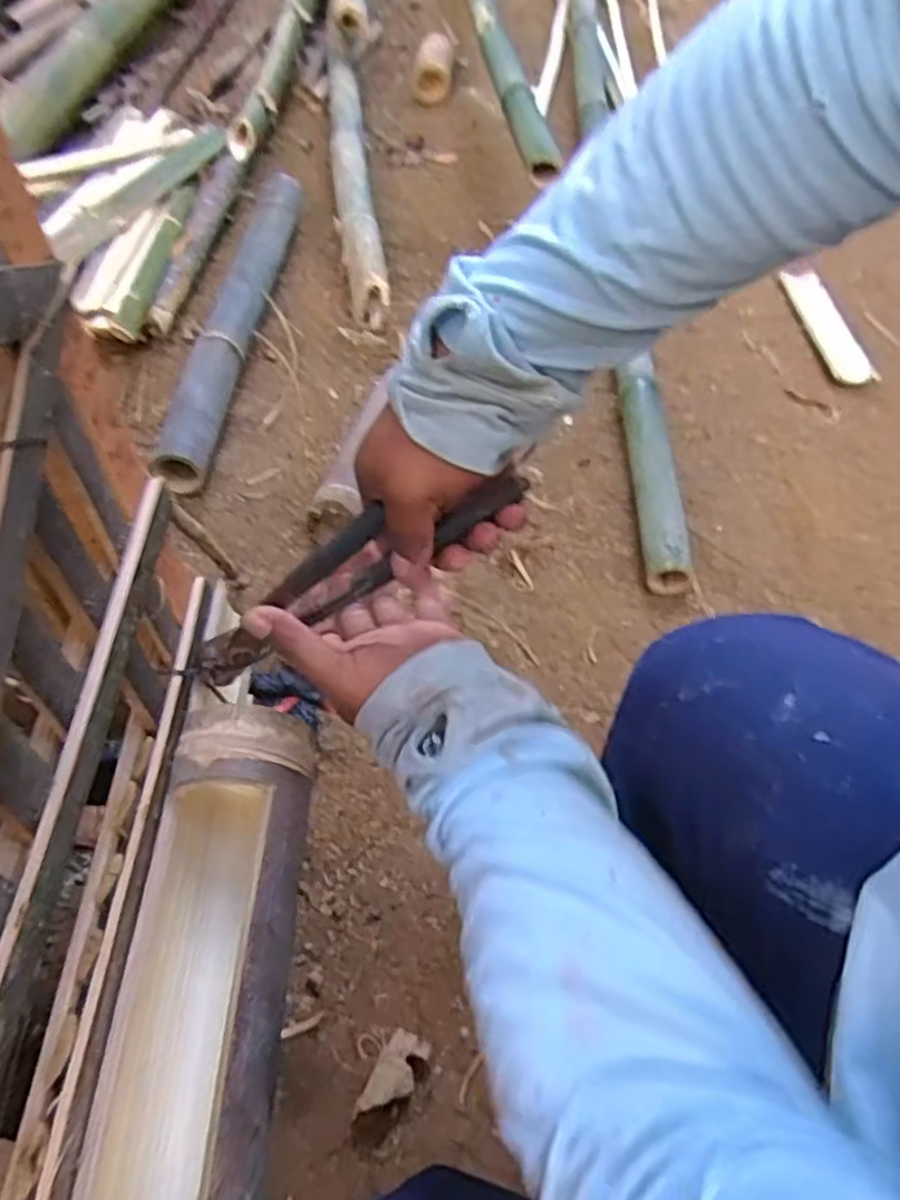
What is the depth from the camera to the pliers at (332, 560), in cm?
44.4
